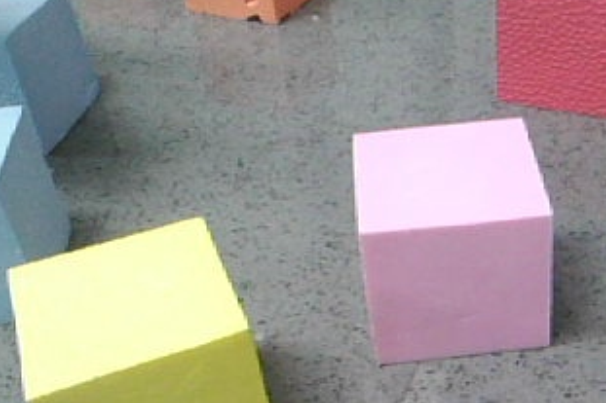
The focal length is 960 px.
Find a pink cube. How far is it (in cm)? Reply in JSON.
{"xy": [454, 215], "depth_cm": 30.5}
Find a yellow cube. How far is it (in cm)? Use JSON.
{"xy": [139, 351], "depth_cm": 26.2}
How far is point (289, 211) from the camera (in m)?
0.413
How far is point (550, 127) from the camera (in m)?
0.454
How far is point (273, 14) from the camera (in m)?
0.548
